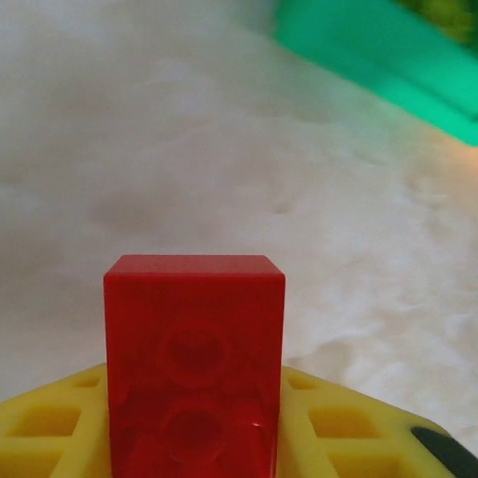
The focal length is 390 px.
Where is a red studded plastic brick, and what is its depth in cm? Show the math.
Pixel: (195, 321)
Opposite edges: (108, 366), (280, 366)
Size in the image = 280 - 108 = 172 px
Actual size ≈ 3.0 cm
Depth = focal length · actual size / size in the image = 390 · 3.0 / 172 = 6.8 cm
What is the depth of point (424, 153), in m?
0.211
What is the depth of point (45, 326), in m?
0.133
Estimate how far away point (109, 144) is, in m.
0.143
